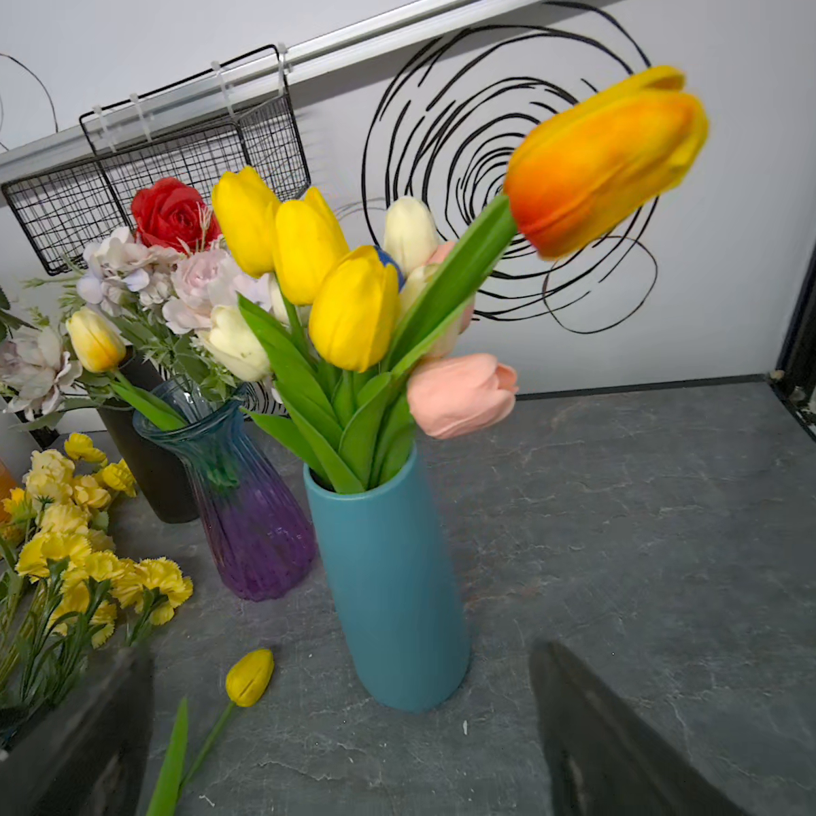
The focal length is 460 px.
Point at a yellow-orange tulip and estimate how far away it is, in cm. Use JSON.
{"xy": [600, 156], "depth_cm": 10.8}
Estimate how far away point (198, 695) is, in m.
0.417
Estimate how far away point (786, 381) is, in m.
0.541
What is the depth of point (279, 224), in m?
0.193
